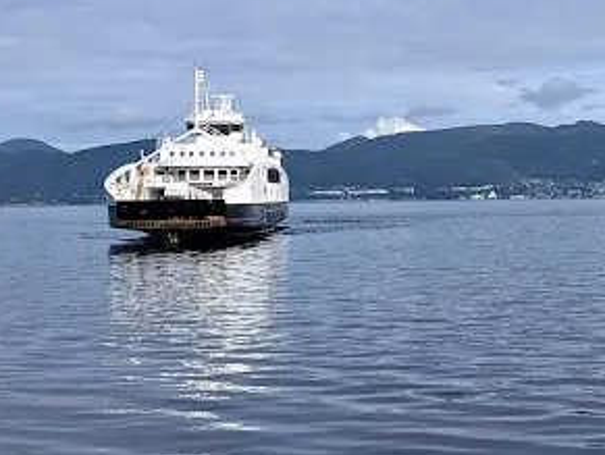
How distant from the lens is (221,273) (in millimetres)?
53069

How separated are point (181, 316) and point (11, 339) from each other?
6054mm

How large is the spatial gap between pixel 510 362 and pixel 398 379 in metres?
2.58

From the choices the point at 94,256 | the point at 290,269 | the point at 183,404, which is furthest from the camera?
the point at 94,256

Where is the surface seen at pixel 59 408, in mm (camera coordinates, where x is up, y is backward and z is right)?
(-2680, -19896, -3605)

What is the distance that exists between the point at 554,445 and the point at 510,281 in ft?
95.2

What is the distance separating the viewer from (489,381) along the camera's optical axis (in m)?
21.1

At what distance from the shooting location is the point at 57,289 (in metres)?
47.9

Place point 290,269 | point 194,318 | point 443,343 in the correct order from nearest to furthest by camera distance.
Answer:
point 443,343
point 194,318
point 290,269

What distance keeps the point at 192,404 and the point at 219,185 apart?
6074cm

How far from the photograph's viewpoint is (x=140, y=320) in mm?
34516

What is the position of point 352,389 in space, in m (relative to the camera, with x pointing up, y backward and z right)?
(-2.58, -20.83, 0.81)

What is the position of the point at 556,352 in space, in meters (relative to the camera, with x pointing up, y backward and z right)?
(-2.39, -24.60, 4.84)

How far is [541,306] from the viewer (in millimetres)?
34336

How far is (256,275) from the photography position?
51155 mm

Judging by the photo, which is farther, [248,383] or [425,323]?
[425,323]

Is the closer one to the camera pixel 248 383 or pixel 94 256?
pixel 248 383

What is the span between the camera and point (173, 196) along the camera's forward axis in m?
74.4

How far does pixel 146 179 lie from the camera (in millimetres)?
77840

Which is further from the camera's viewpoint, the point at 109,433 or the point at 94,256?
the point at 94,256

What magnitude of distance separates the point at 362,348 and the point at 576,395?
302 inches

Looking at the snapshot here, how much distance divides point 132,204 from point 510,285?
118 feet

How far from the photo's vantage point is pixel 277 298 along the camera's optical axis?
40530 millimetres
